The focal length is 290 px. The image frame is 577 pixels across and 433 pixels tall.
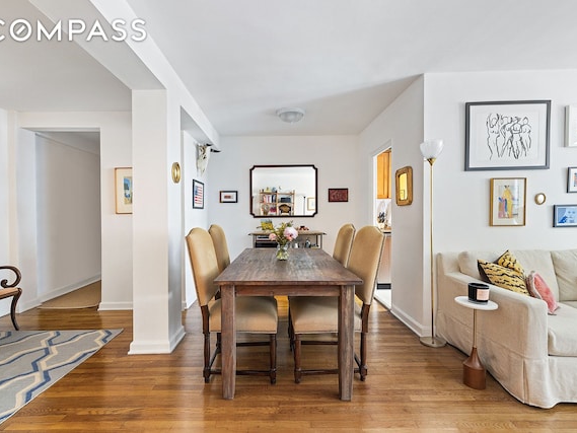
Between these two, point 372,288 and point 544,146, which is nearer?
point 372,288

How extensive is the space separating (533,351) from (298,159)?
386 centimetres

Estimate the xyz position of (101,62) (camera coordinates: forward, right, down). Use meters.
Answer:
(2.06, -1.30, -1.07)

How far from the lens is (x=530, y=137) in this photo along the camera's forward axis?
8.70 feet

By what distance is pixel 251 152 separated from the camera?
194 inches

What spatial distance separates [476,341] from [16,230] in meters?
4.89

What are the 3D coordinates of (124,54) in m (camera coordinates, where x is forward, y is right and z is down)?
(1.92, -1.07, -1.05)

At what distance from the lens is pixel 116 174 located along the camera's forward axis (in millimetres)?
3705

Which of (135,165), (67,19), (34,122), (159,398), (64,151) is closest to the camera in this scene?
(67,19)

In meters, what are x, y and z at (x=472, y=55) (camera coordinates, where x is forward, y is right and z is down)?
(2.39, 1.50, -1.31)

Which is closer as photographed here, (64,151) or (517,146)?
(517,146)

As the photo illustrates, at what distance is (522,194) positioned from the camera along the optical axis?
267 cm

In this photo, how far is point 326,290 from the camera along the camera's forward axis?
1834mm

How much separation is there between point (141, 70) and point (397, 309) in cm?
333

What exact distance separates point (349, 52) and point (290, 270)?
1749mm

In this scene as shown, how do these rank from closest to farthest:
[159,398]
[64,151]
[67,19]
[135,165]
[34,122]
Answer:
[67,19] < [159,398] < [135,165] < [34,122] < [64,151]

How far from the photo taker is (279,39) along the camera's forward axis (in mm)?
2123

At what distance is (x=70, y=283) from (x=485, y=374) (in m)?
5.32

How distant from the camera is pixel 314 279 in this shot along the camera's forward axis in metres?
1.82

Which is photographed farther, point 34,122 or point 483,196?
point 34,122

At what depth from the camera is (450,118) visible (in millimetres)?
2705

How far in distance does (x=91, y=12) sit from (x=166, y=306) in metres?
2.07

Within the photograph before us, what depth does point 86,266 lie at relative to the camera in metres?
4.96
